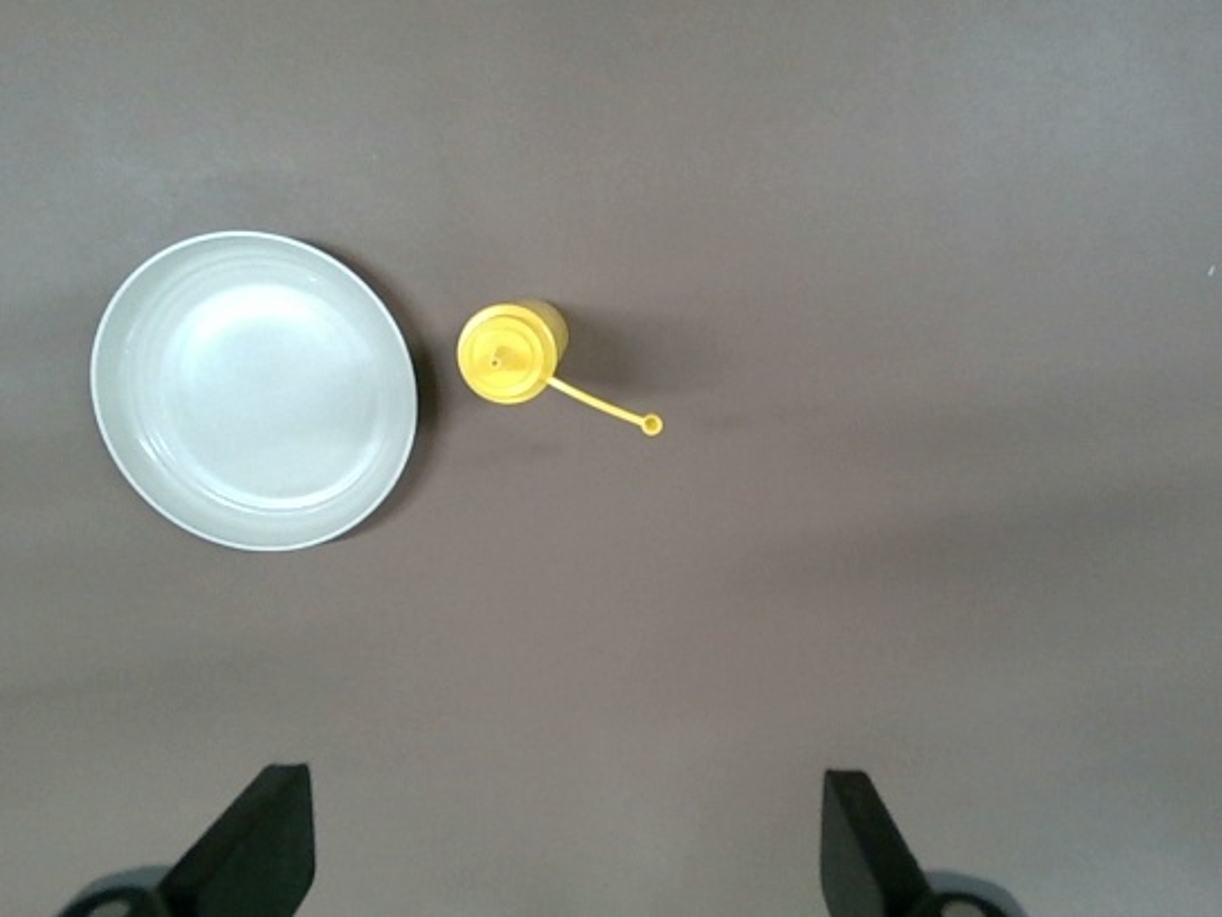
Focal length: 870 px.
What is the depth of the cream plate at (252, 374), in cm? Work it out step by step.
True size ≈ 19.6 cm
Edge pixels: (93, 391), (414, 391)
Size in pixels = 414 − 93 = 321 px
Depth = focal length × true size ÷ size in pixels = 870 × 19.6 ÷ 321 = 53.1 cm
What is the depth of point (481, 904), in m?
0.65
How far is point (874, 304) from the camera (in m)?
0.55
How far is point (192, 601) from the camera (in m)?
0.59
